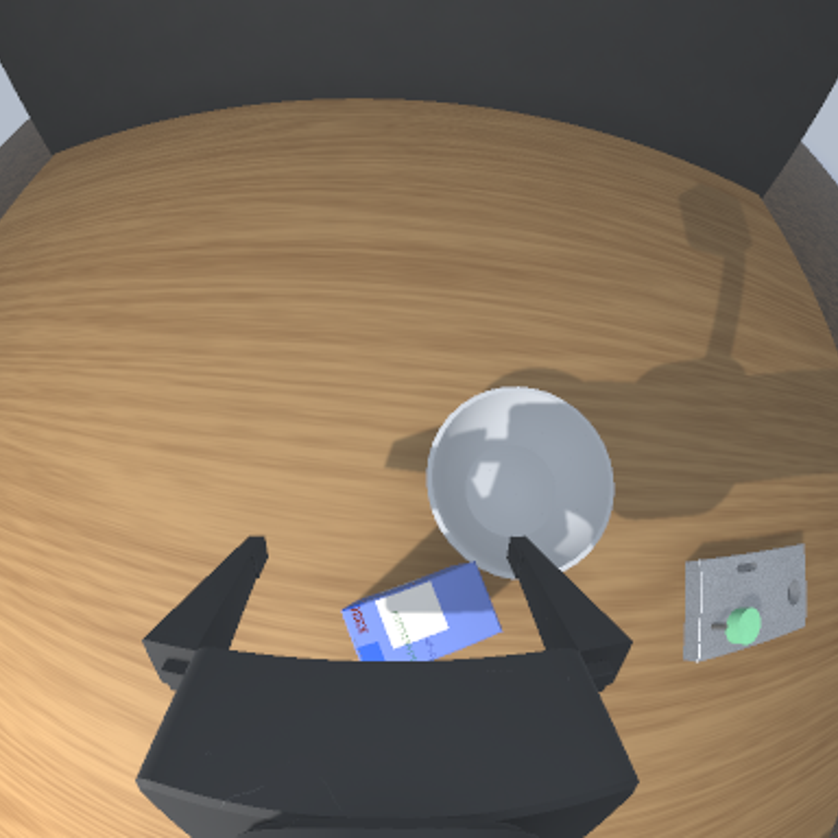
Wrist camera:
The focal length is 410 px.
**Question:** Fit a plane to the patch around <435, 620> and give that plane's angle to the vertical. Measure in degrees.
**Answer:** ~90°

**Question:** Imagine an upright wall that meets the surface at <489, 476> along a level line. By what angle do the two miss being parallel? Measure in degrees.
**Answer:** ~90°

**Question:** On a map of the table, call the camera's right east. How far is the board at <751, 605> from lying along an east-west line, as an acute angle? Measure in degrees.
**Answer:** ~3°

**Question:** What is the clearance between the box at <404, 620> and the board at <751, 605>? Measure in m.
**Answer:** ~0.162 m

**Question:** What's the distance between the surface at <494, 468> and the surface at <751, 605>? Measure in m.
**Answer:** ~0.233 m

